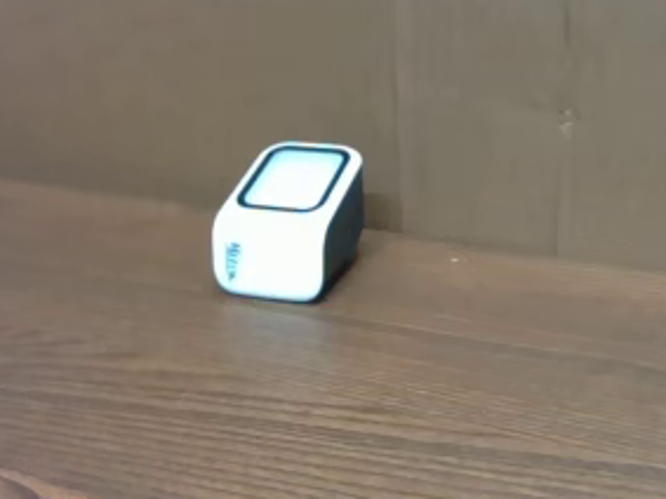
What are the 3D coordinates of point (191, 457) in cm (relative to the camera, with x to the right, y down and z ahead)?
(-7.3, 11.1, 42.2)

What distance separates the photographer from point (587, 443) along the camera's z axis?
1.295ft

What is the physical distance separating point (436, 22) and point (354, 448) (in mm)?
363

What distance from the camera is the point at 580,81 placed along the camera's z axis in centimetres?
57.4

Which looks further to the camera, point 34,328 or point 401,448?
point 34,328

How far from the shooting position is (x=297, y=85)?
716mm

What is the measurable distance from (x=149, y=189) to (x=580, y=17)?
502mm

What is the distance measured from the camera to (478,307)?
0.554 meters

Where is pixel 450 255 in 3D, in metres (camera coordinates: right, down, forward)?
(0.102, 0.005, 0.647)

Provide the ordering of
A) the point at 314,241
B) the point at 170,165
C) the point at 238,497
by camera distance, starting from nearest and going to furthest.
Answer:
the point at 238,497 → the point at 314,241 → the point at 170,165

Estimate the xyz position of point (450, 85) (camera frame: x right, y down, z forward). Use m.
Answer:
(0.099, -0.136, 0.634)

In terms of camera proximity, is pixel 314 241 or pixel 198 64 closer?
pixel 314 241

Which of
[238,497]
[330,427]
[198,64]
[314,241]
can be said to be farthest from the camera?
[198,64]

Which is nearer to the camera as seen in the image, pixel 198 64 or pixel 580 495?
pixel 580 495

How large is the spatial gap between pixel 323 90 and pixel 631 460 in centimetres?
44.1

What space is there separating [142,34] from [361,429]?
0.517 m

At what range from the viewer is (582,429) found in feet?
1.340

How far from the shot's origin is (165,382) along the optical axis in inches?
19.58

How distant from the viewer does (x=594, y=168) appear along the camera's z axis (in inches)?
23.34

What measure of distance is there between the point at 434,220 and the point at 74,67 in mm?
431

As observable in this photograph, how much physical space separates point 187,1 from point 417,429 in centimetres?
49.6

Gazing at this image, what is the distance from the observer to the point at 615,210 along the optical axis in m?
0.595

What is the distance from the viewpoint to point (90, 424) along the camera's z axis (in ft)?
1.512
